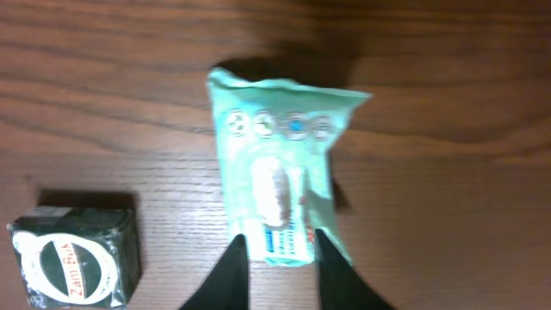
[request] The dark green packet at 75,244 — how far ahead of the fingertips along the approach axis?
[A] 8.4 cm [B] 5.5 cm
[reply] B
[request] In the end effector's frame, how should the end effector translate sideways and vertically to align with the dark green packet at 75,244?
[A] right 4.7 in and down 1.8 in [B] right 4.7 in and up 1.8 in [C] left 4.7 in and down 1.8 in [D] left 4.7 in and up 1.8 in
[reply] C
